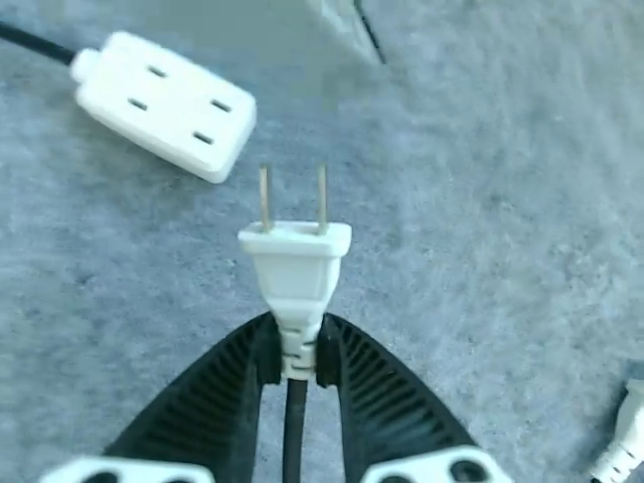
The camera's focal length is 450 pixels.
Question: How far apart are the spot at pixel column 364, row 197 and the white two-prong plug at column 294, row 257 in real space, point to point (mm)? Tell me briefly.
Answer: Roughly 64 millimeters.

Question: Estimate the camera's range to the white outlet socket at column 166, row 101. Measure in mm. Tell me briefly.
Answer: Maybe 140 millimeters.

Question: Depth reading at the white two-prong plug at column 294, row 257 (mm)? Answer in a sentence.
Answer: The depth is 110 millimeters.

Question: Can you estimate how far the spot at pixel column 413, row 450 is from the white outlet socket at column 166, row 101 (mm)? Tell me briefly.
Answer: Roughly 119 millimeters.

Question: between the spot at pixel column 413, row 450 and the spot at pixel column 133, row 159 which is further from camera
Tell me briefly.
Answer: Looks like the spot at pixel column 133, row 159.

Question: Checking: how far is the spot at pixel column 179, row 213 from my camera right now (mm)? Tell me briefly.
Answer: Maybe 156 millimeters.

